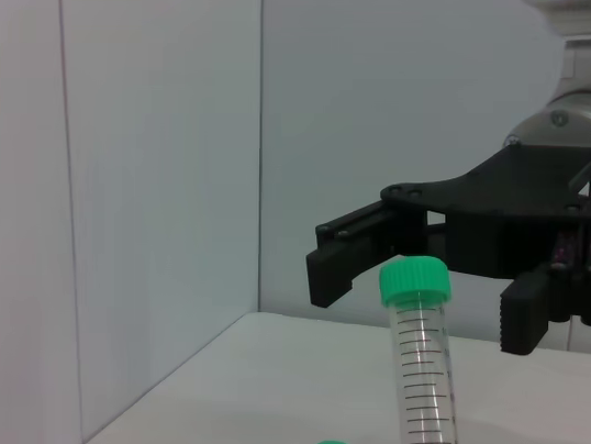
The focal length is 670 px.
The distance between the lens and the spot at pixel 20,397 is 18.6 in.
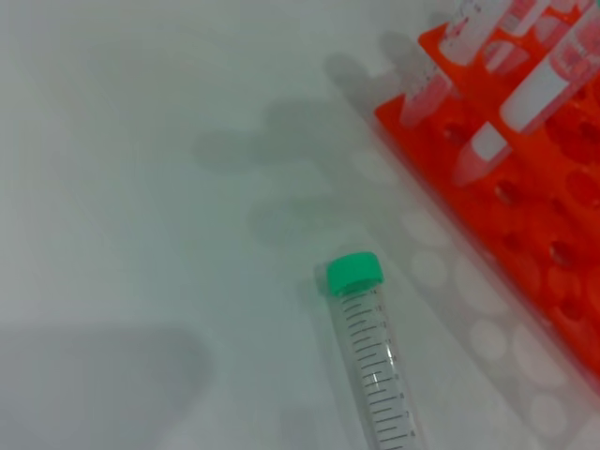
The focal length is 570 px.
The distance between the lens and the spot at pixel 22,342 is 7.1 in.
